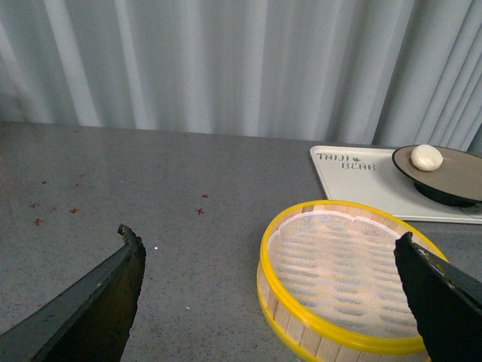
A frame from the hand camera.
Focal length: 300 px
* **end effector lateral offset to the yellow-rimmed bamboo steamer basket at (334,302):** Right by 3.8 in
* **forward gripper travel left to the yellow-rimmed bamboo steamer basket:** 5.9 in
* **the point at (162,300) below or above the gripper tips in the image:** Below
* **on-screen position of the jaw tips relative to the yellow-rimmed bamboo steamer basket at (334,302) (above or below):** Above
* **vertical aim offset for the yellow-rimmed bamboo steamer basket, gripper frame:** Down by 8.4 in
